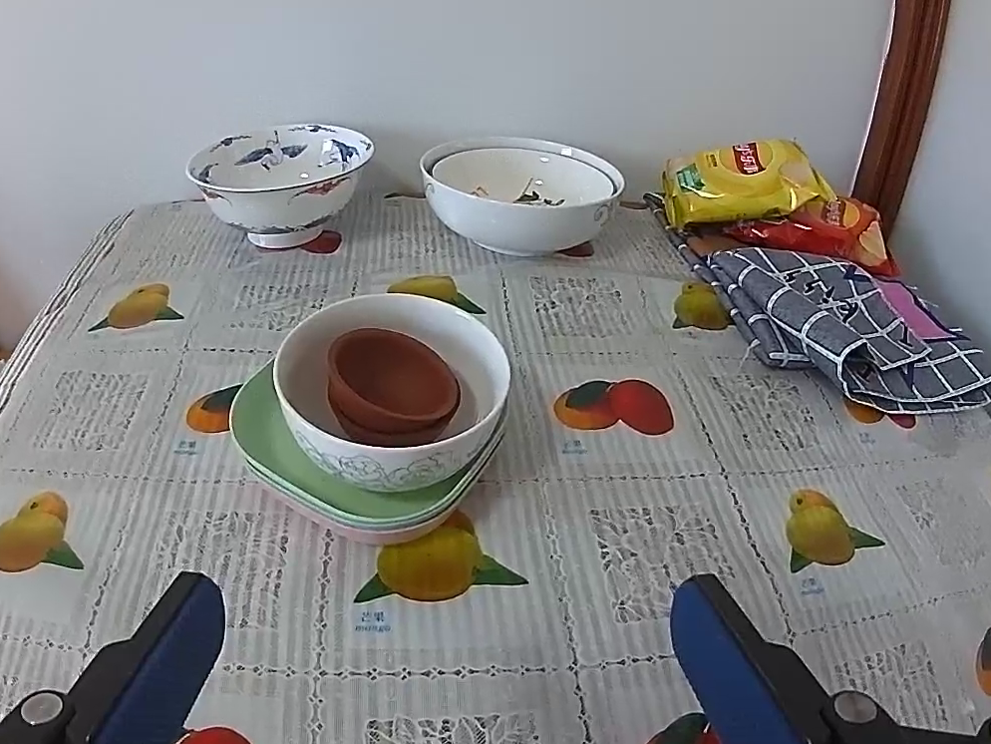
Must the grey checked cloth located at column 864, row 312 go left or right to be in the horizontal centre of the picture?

left

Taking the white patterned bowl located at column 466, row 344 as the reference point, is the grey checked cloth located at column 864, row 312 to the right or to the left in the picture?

right

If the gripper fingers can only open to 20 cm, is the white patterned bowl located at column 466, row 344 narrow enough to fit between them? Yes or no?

Yes.

